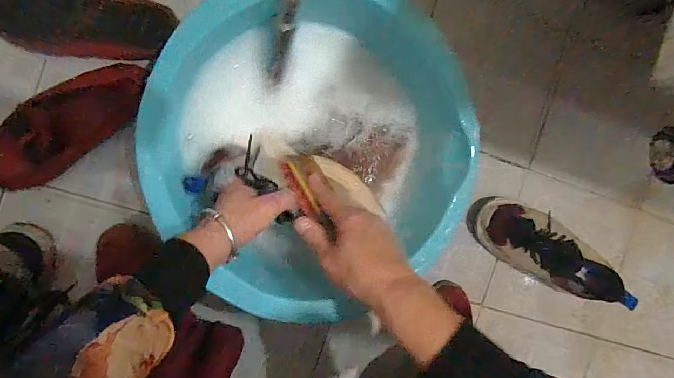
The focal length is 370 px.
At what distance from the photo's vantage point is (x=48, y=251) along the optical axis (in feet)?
1.642

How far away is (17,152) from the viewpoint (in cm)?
49.1

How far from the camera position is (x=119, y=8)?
0.478m

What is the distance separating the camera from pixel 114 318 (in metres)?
0.272

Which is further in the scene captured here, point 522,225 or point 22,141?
point 522,225

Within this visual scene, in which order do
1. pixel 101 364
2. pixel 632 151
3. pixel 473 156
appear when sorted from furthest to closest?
pixel 632 151
pixel 473 156
pixel 101 364

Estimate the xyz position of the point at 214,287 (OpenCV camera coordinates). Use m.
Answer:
(-0.126, 0.101, 0.383)

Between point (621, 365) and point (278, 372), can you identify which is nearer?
point (278, 372)

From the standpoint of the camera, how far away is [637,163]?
27.38 inches

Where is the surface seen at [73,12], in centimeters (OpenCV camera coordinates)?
(-34.2, -23.0, 46.5)

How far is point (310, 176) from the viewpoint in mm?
431

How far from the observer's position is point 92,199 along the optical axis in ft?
1.770

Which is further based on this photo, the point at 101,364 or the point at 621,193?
the point at 621,193

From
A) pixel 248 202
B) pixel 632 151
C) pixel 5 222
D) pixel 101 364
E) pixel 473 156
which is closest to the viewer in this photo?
pixel 101 364

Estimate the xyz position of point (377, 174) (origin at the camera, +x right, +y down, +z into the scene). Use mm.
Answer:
(57, -21, 535)

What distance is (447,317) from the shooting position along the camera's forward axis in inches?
12.03

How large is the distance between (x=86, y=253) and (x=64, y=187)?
10.0cm

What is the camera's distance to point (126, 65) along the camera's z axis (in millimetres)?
514

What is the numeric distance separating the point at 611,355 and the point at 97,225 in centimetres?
91.9

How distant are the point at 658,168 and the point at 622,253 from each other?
0.602ft

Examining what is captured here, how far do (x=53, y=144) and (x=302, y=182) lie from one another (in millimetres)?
371

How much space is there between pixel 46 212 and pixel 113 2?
304 mm

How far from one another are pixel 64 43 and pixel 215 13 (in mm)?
253
